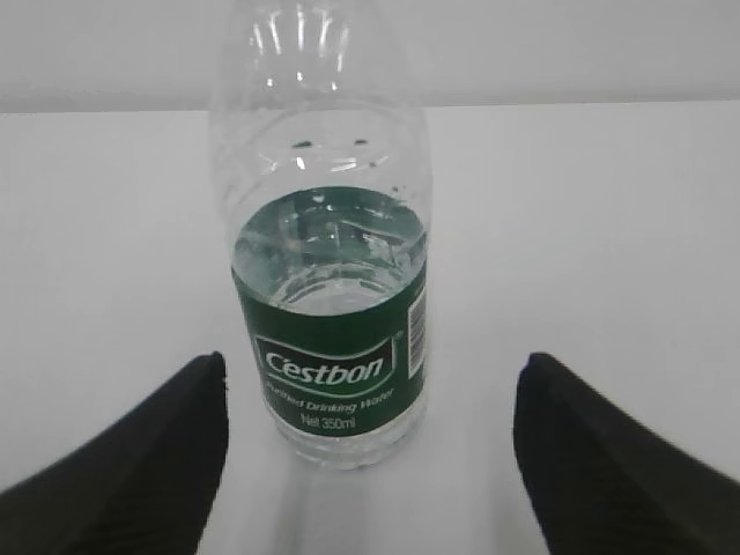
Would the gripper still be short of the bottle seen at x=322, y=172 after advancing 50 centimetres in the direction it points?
No
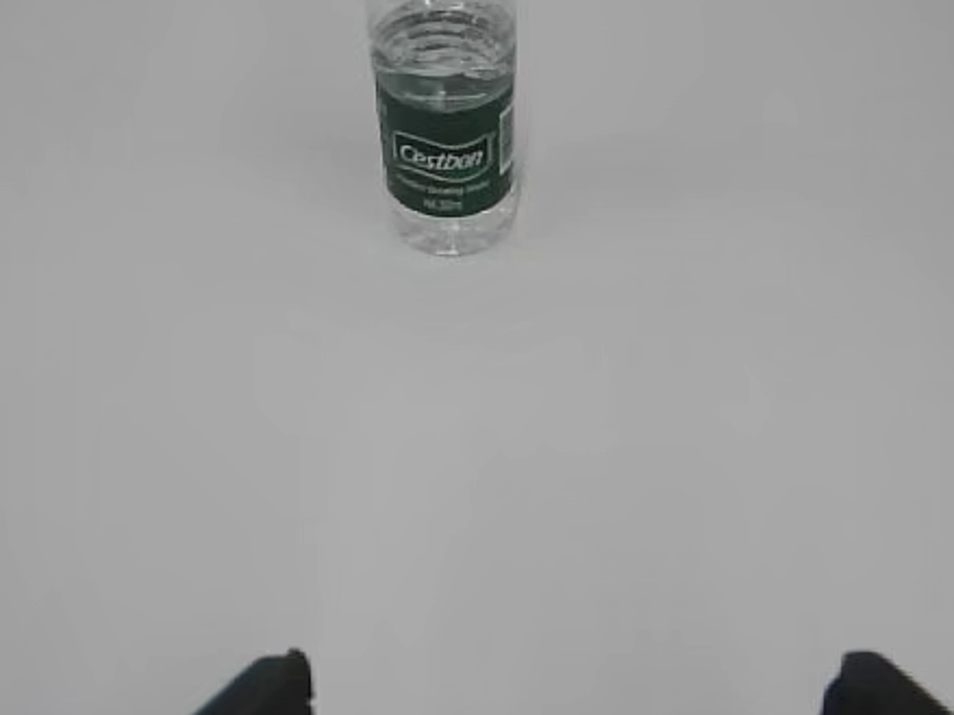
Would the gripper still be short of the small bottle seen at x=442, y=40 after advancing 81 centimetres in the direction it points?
No
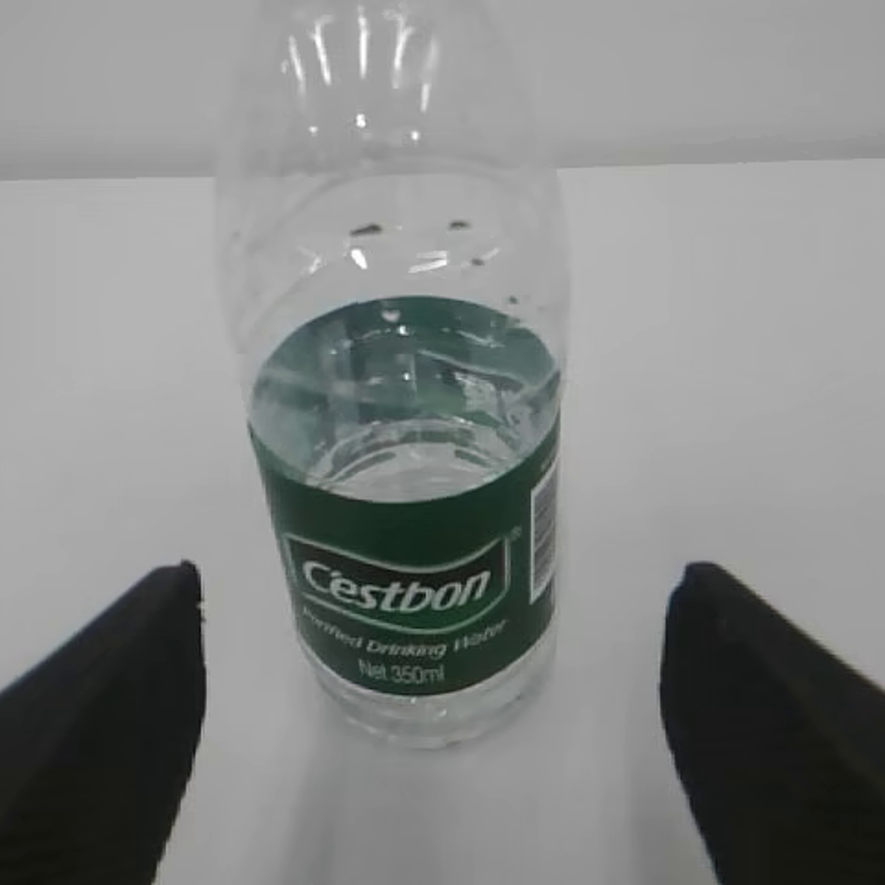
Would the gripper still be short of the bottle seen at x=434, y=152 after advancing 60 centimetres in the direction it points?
No
